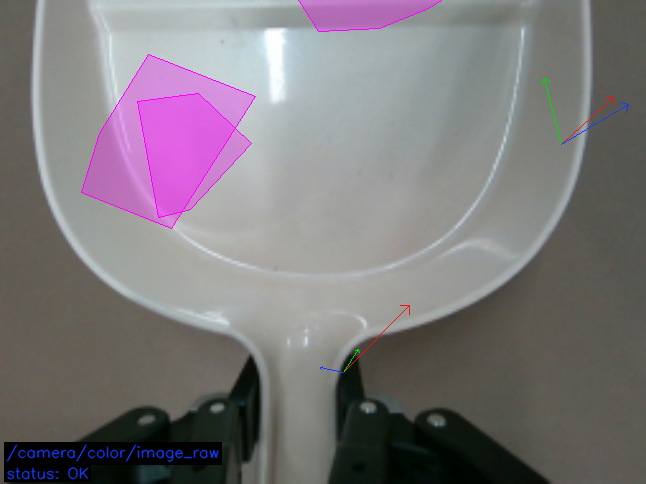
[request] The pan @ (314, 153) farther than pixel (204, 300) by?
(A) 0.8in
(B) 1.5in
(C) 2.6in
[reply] B
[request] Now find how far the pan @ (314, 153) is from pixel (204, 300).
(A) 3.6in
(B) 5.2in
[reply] A
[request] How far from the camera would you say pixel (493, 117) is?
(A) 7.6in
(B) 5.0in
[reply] A
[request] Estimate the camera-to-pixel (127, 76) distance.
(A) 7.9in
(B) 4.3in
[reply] A
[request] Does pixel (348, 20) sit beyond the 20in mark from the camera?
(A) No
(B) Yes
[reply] A
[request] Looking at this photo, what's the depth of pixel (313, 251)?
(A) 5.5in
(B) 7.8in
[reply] B
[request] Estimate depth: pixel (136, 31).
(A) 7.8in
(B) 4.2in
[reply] A
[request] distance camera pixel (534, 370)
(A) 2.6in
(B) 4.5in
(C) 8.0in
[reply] C
